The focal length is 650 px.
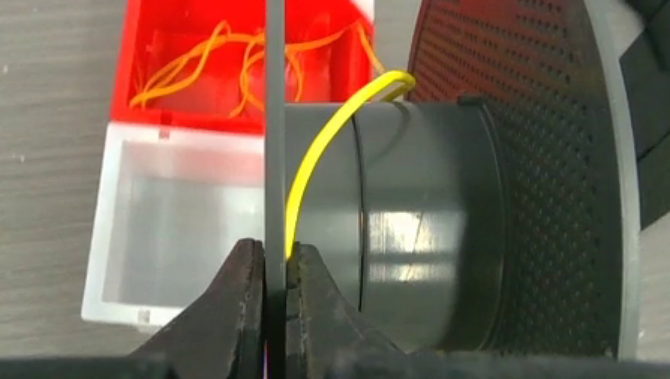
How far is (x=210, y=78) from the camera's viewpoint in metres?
0.492

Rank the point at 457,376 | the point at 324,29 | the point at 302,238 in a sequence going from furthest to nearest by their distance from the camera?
1. the point at 324,29
2. the point at 302,238
3. the point at 457,376

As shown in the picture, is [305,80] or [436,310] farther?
[305,80]

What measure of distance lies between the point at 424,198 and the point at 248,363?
84mm

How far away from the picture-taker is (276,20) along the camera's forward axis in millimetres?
132

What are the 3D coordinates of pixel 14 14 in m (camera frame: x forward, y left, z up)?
(0.478, 0.247, 0.135)

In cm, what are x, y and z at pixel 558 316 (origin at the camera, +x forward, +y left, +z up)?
(13.6, -4.5, -2.6)

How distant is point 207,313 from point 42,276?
1.243 feet

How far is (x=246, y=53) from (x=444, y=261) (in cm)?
37.3

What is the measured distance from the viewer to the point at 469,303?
0.160 meters

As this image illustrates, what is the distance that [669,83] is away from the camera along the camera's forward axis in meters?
0.581

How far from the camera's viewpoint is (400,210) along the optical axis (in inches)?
6.11

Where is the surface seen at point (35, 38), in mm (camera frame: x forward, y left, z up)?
(476, 229, 116)

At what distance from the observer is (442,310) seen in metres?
0.159

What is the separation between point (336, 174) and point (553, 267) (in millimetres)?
52

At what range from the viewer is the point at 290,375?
0.263 ft

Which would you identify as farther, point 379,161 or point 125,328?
point 125,328

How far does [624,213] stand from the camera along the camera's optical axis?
119 mm

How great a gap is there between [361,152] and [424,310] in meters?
0.041

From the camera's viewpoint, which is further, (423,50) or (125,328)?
(125,328)

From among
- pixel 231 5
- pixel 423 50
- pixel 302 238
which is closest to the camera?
pixel 302 238

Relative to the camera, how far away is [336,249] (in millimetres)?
151

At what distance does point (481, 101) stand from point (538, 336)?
6.5 cm
